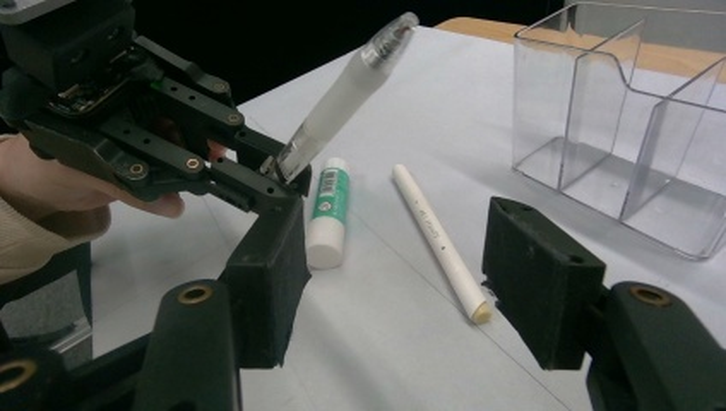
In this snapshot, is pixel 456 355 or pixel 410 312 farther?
pixel 410 312

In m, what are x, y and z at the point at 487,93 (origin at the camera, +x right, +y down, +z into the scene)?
(0.125, -0.111, 0.371)

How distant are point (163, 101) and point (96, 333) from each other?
182 millimetres

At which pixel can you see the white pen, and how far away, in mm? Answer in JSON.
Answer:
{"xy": [439, 242], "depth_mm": 231}

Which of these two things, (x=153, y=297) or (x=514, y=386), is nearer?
(x=514, y=386)

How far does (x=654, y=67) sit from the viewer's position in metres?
0.217

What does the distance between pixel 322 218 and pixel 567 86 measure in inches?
6.53

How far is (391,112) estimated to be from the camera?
1.271ft

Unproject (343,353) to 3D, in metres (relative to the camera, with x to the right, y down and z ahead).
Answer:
(-0.010, 0.082, 0.205)

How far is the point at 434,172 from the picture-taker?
0.300 m

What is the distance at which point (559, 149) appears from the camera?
0.233m

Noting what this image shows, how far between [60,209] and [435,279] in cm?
22.9

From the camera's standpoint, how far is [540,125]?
0.236m

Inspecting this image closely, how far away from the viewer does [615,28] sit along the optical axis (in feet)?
0.728

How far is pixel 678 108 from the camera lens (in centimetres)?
16.2

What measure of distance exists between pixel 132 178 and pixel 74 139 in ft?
0.093

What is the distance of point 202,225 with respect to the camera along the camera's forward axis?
12.66 inches

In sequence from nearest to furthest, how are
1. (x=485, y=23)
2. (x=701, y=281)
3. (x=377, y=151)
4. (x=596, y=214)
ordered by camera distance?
1. (x=701, y=281)
2. (x=596, y=214)
3. (x=377, y=151)
4. (x=485, y=23)
